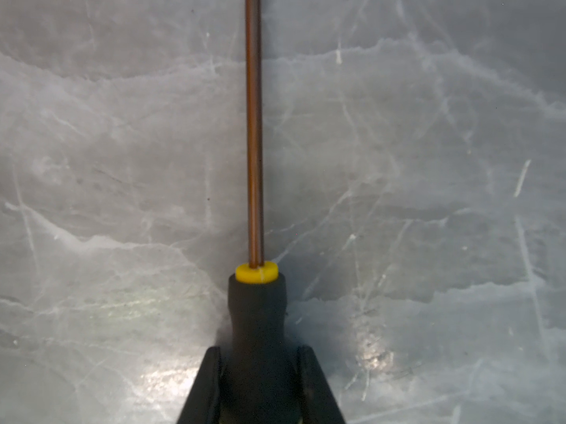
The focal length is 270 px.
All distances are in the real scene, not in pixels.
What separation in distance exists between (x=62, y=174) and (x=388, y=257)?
118 mm

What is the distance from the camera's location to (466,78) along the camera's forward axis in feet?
0.289

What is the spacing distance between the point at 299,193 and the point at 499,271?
0.239 ft

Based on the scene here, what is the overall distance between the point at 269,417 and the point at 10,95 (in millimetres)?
132

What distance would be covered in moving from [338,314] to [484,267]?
0.171ft

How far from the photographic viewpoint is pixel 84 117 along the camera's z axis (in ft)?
0.289

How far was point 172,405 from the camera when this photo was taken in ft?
0.329

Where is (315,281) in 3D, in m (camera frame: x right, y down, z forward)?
(0.011, 0.023, 0.095)

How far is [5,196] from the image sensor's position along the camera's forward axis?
9.1 cm

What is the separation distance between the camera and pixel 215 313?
0.096 metres

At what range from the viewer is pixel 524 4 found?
8.6 cm

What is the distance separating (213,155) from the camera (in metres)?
0.090

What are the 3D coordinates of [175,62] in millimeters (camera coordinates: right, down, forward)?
(-36, -47, 86)

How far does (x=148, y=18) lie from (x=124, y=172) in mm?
49

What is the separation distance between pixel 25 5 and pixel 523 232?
0.183 metres

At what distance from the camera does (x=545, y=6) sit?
86 mm

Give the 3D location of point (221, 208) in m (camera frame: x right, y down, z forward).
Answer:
(-0.022, -0.001, 0.092)

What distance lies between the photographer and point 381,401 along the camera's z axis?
10.1cm
